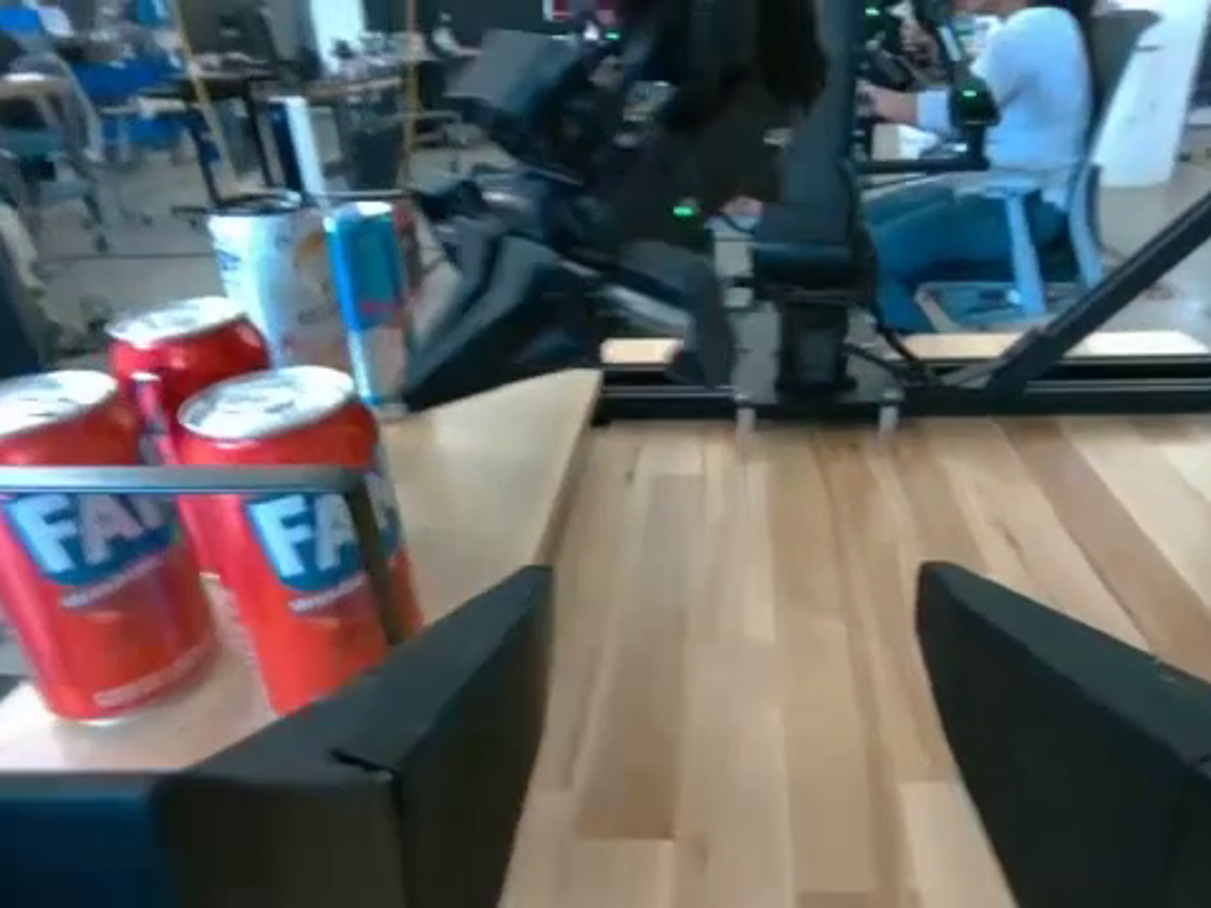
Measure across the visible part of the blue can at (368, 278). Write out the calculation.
Real size ≈ 12.8 cm
Opposite edges: (356, 202), (388, 404)
Apparent size = √((388 - 356)² + (404 - 202)²) = 205 px
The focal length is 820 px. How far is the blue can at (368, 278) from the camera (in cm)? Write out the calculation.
Depth = focal length × real size / apparent size = 820 × 12.8 / 205 = 51.2 cm
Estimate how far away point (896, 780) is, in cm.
33.0
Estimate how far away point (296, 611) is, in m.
0.279
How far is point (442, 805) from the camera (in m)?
0.066
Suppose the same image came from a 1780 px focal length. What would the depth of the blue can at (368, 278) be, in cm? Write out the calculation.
Depth = focal length × real size / apparent size = 1780 × 12.8 / 205 = 111.1 cm
